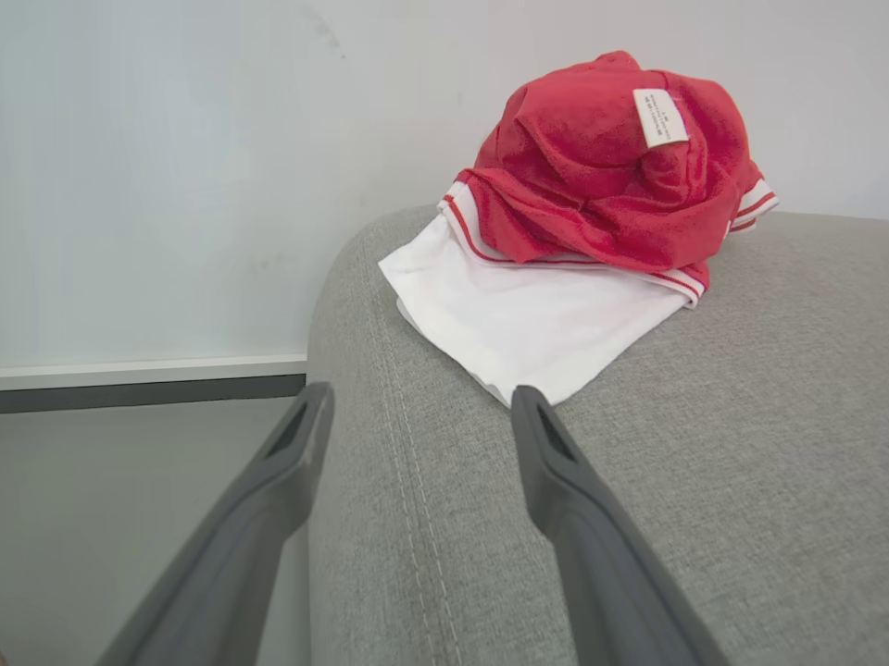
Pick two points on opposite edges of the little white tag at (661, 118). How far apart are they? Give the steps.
Actual span ~ 2.6 cm
Edges: (654, 88), (667, 143)
Span in pixels = sqrt((667 - 654)**2 + (143 - 88)**2) = 57 px
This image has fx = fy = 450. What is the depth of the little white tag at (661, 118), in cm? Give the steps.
Depth = focal length * actual span / span in pixels = 450 * 2.6 / 57 = 20.5 cm
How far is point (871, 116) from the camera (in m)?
0.520
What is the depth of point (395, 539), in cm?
16.7
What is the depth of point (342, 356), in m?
0.259
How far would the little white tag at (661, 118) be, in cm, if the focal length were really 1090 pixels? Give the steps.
Depth = focal length * actual span / span in pixels = 1090 * 2.6 / 57 = 49.7 cm
